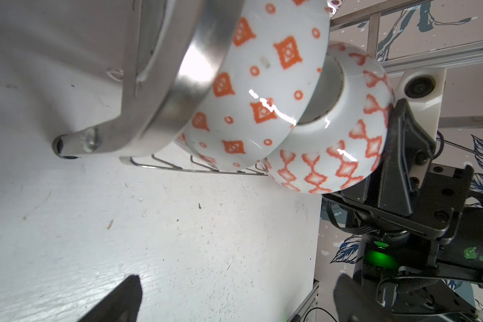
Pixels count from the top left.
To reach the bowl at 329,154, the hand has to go right.
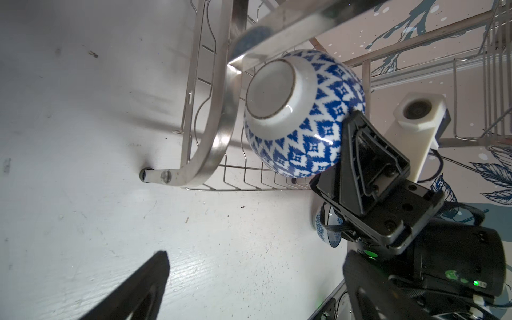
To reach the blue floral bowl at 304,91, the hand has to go right.
